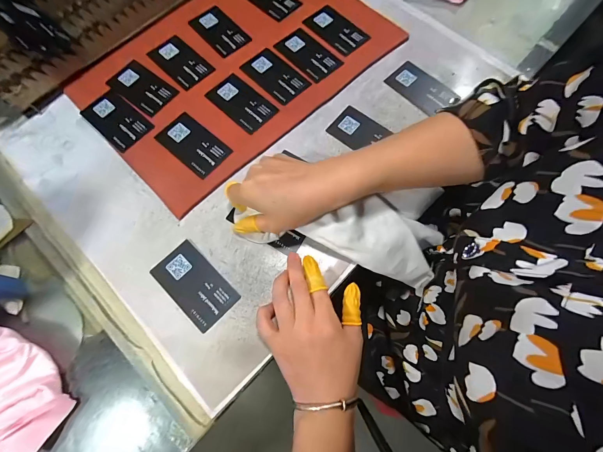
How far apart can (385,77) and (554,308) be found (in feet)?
1.129

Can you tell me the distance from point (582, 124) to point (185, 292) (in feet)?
1.169

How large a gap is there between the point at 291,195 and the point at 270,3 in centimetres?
34.3

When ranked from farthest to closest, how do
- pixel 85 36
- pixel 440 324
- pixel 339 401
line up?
pixel 85 36, pixel 440 324, pixel 339 401

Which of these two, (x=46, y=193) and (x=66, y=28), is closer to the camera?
(x=46, y=193)

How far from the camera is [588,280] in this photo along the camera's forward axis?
0.148 m

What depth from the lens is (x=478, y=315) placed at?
0.187 metres

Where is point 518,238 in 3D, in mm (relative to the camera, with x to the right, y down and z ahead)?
(137, 8, 190)

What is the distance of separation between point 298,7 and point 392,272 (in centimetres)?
38.9

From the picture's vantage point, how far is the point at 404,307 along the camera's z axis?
1.275 ft

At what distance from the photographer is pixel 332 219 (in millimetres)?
299

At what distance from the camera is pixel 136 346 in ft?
0.963

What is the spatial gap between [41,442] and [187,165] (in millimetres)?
288

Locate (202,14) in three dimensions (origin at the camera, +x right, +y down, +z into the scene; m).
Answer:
(-0.141, -0.301, 0.427)

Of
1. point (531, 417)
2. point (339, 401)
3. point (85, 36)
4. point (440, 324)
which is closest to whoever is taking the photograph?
point (531, 417)

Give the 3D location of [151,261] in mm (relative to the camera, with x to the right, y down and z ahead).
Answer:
(-159, 38, 320)

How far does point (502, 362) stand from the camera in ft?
0.503

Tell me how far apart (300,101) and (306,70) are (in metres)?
0.050

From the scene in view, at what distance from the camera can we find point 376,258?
1.023 ft

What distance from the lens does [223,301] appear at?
30.5cm

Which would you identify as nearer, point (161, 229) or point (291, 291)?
point (291, 291)

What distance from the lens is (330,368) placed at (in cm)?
25.7
